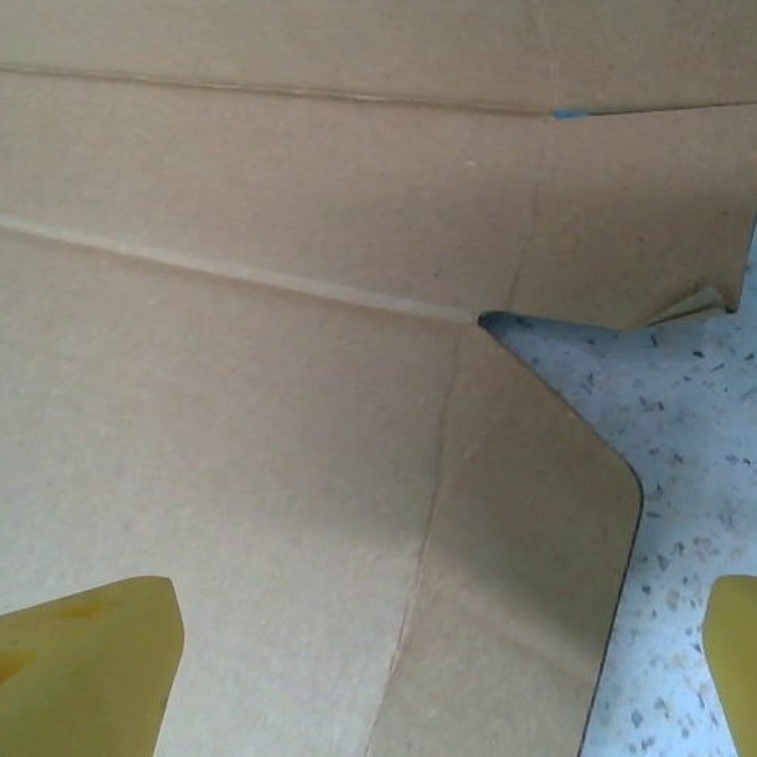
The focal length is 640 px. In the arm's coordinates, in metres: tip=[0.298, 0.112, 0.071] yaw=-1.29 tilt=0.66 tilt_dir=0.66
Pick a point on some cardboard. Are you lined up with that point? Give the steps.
Cardboard: pixel (206, 366)
Spot straight below the gripper: (512, 555)
Gap right in the picture ≈ -0.086 m
Gap up in the picture ≈ 0.050 m
Picture right, in the arm's axes = (cos(yaw), sin(yaw)) = (cos(-1.29), sin(-1.29)) = (0.277, -0.961)
Picture up, in the arm's axes = (-sin(yaw), cos(yaw)) = (0.961, 0.277)
Move = gap right × picture right + gap up × picture up = -0.086 × (0.277, -0.961) + 0.050 × (0.961, 0.277) = (0.024, 0.096) m
New position = tip + move = (0.298, 0.112) + (0.024, 0.096) = (0.322, 0.208) m
Distance to move = √(0.024² + 0.096²) = 0.099 m
Lined up (within 0.02 m)? 0.099 ≥ 0.02, so no
